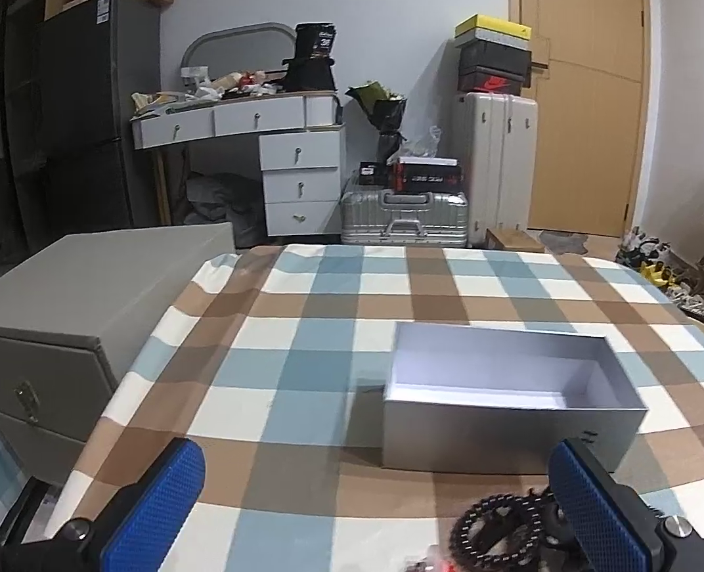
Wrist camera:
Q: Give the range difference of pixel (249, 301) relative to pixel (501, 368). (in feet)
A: The depth of pixel (249, 301) minus the depth of pixel (501, 368) comes out to 0.6 ft.
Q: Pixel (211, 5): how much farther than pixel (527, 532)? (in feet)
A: How much farther pixel (211, 5) is than pixel (527, 532) from the camera: 5.1 ft.
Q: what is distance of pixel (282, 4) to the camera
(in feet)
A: Pixel (282, 4) is at a depth of 5.7 ft.
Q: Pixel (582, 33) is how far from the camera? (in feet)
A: The depth of pixel (582, 33) is 5.5 ft.
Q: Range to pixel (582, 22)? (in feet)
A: Along the camera's viewing axis, pixel (582, 22) is 5.4 ft out.
